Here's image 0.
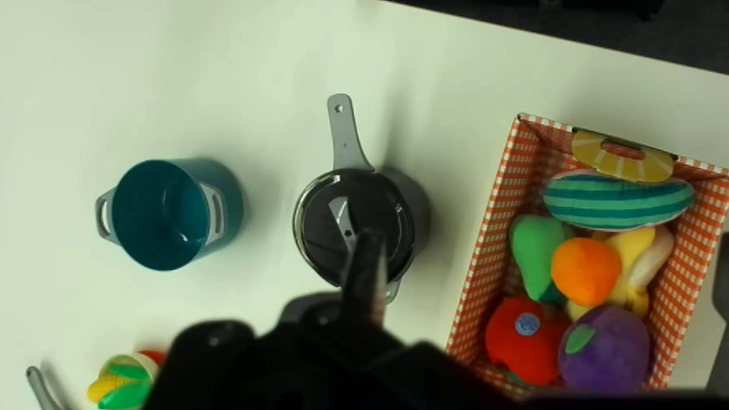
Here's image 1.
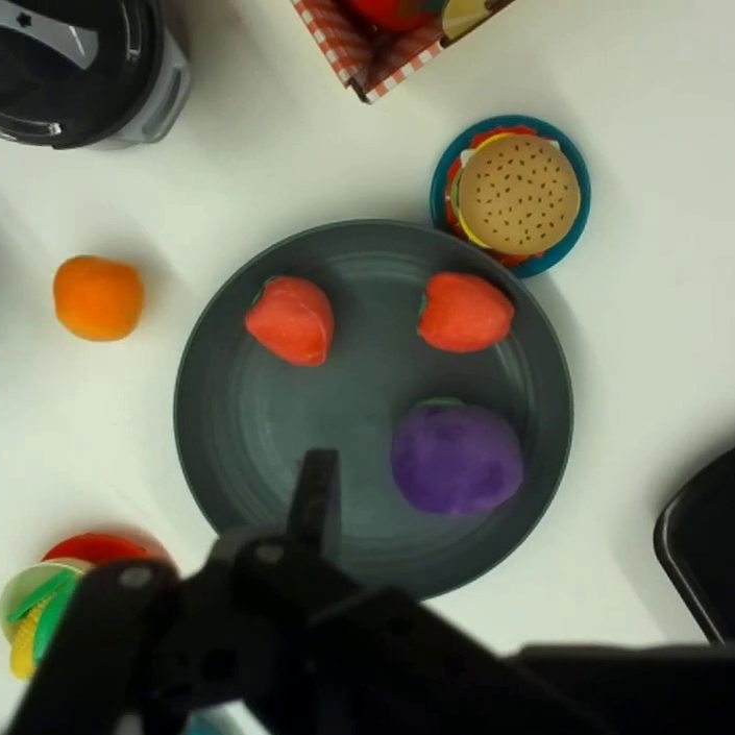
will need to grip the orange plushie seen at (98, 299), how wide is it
Best guess: 0.052 meters.

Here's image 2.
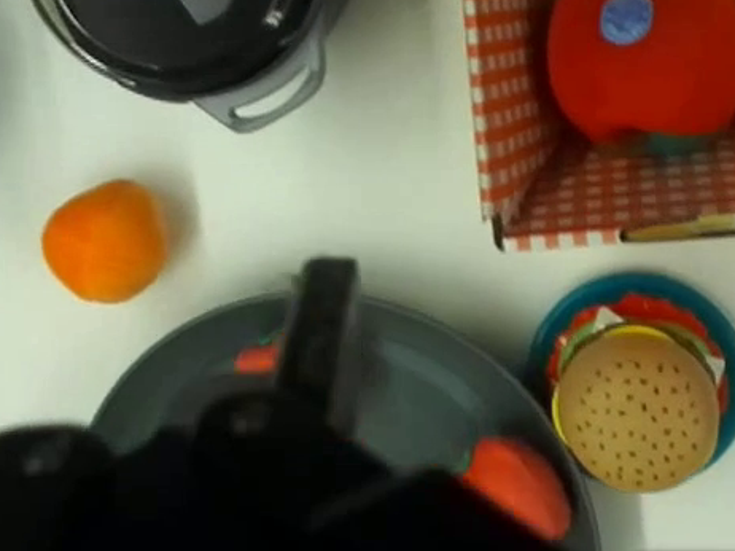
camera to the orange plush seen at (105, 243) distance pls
The orange plush seen at (105, 243) sits about 0.524 meters away.

